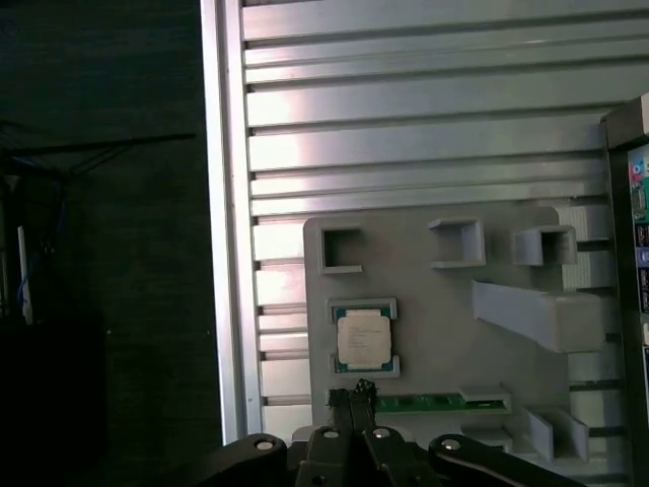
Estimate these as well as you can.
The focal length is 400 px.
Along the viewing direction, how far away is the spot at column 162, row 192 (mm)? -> 1218
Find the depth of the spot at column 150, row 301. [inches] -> 47.7
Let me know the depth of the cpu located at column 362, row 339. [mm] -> 327
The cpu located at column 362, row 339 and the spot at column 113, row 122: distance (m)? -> 1.233
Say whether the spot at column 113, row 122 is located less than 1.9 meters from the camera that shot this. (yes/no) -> yes
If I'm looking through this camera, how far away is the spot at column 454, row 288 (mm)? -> 340
